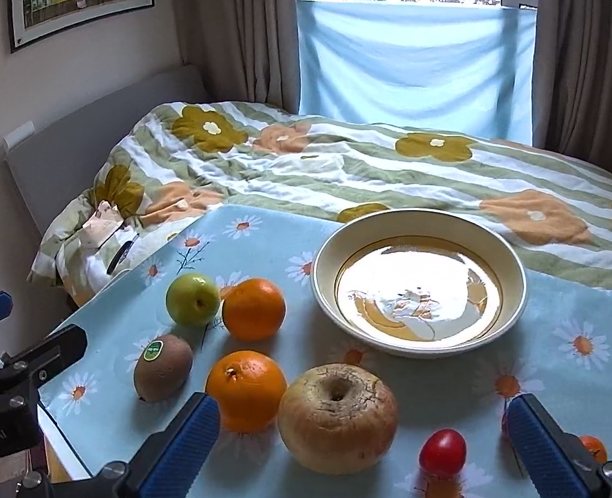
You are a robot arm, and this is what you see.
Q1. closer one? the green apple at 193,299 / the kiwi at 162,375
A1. The kiwi.

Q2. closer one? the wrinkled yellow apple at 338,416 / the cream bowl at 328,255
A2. The wrinkled yellow apple.

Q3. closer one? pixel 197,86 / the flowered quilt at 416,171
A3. The flowered quilt at 416,171.

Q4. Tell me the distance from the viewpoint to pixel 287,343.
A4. ~28.7 cm.

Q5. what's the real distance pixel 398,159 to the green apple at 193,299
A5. ~85.6 cm.

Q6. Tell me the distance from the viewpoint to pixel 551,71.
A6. ~94.4 cm.

